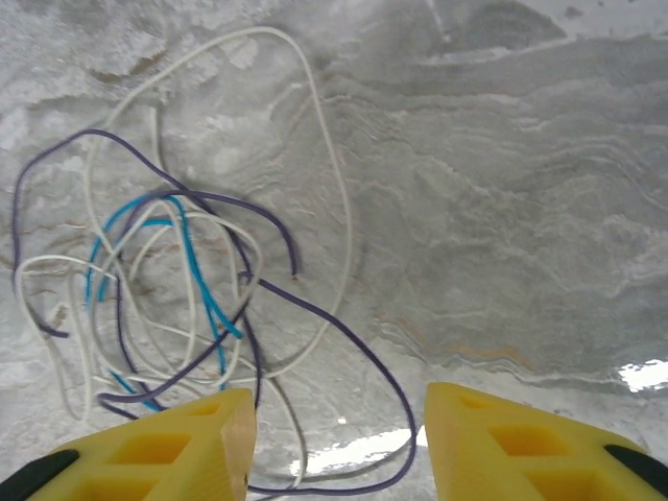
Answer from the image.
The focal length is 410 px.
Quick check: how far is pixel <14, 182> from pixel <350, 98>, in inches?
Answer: approx. 6.6 inches
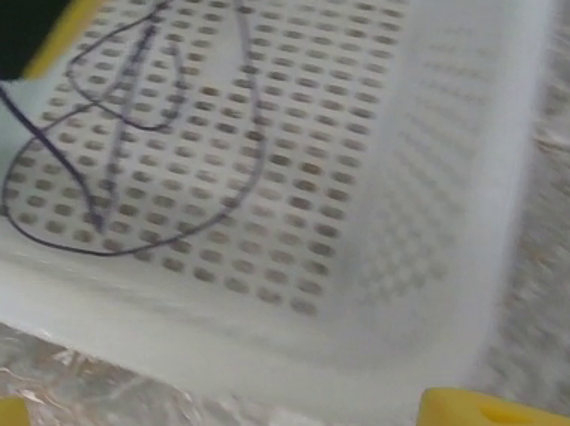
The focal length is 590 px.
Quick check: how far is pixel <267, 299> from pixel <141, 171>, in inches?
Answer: approx. 3.6 inches
